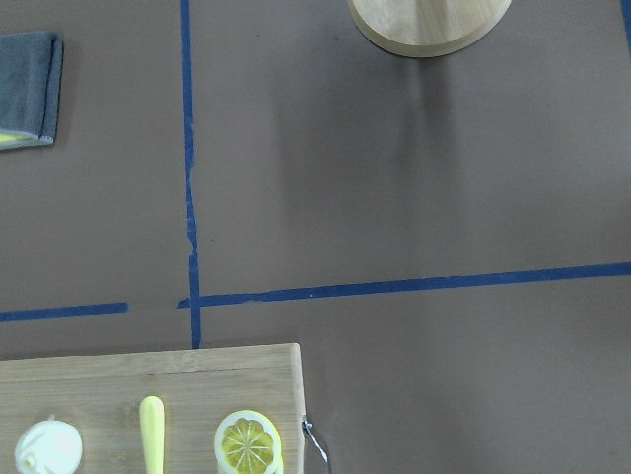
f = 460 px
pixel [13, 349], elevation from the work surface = 0.0 in.
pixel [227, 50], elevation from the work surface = 0.0 in.
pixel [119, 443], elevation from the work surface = 0.6 in.
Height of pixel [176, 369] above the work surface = 0.6 in.
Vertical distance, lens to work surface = 15.9 in.
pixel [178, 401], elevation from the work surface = 0.7 in.
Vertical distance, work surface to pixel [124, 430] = 0.7 in.
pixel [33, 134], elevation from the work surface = 0.7 in.
